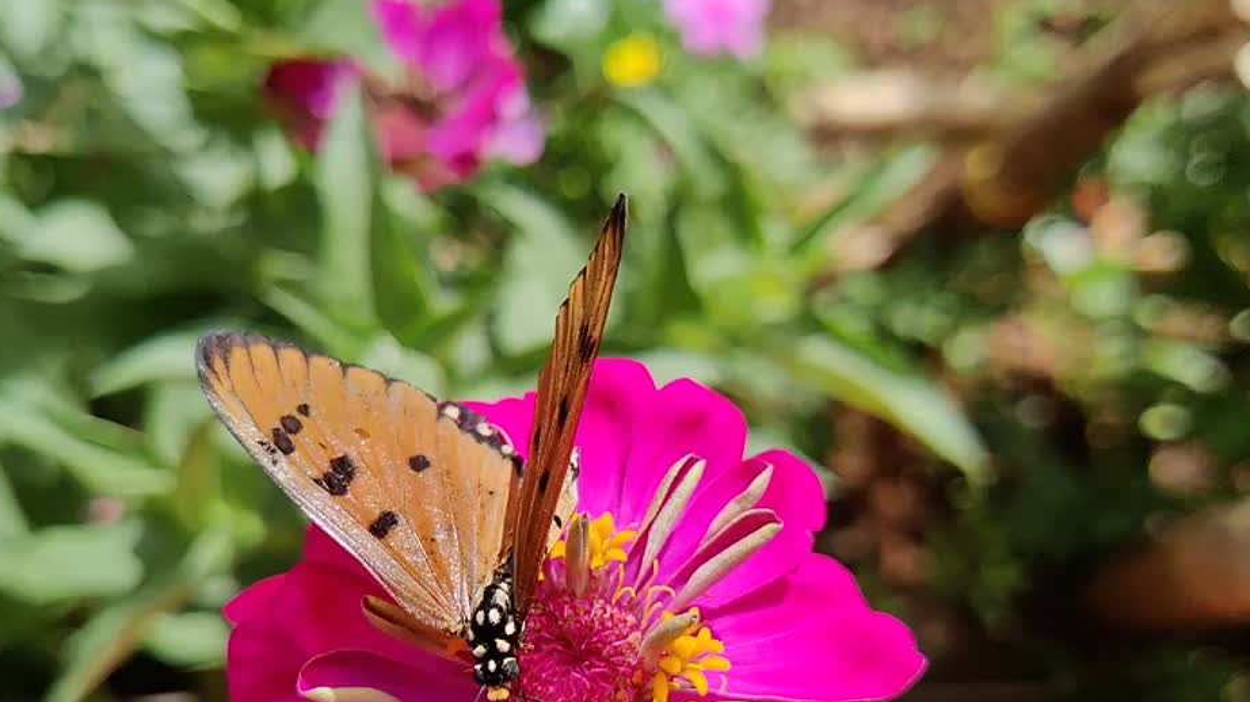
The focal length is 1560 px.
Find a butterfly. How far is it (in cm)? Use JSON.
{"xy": [426, 469], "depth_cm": 11.6}
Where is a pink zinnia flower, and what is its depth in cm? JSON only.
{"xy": [601, 648], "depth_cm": 12.9}
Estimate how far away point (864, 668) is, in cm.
12.3
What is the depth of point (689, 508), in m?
0.135
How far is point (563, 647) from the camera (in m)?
0.130
